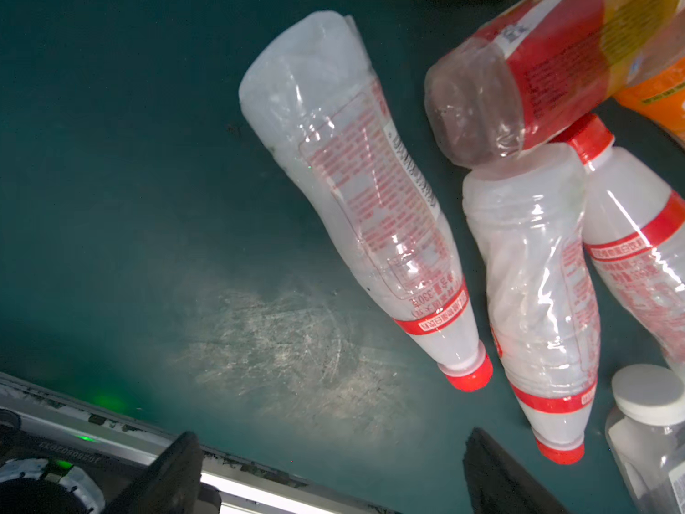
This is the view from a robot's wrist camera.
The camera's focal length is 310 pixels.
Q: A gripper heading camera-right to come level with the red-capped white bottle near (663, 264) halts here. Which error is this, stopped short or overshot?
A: Stopped short.
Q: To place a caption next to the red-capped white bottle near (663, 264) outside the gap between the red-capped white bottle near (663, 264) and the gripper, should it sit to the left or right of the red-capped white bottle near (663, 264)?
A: Right.
